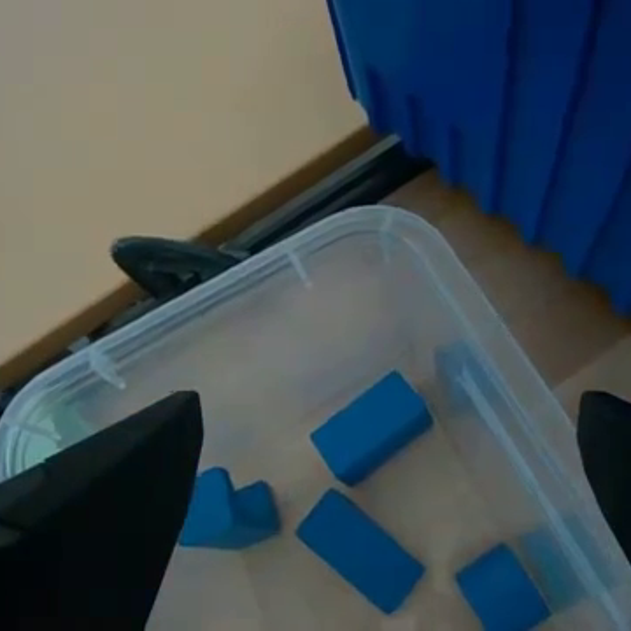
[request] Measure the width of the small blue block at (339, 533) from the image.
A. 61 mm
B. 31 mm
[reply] B
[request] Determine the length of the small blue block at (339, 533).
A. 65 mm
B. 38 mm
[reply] A
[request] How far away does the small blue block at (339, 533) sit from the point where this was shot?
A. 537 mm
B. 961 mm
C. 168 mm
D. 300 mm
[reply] D
